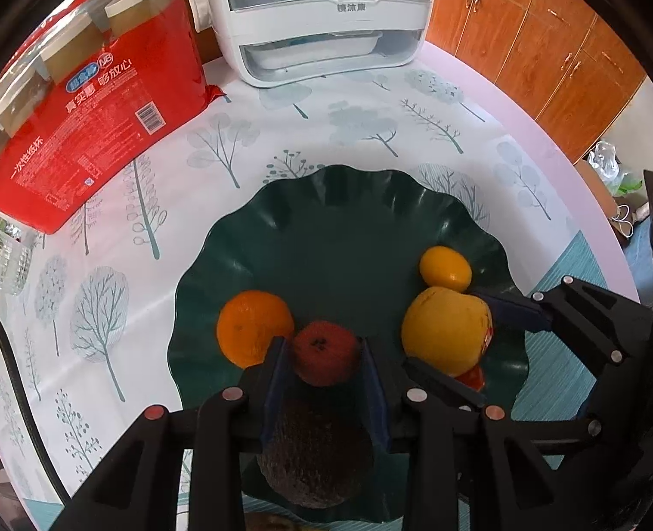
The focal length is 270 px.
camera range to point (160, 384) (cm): 15.5
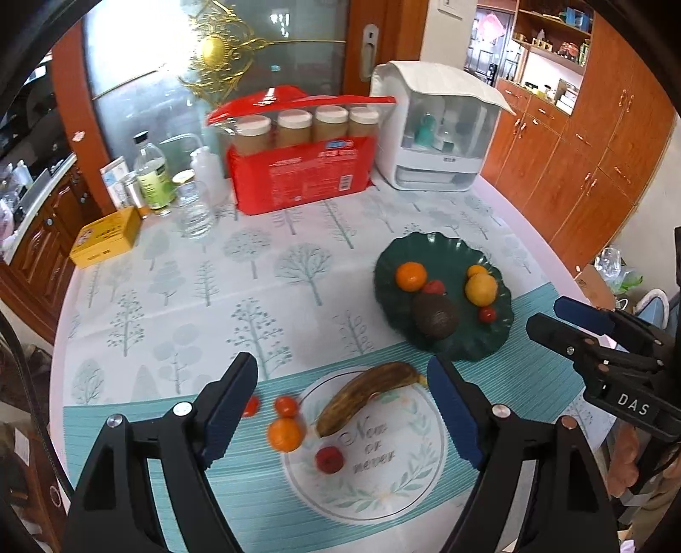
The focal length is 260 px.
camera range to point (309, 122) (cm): 36.9
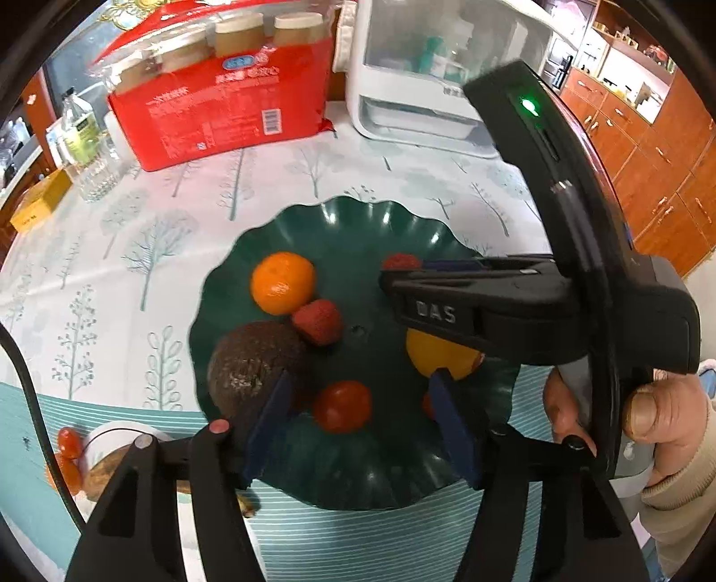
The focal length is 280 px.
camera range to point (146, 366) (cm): 17.3
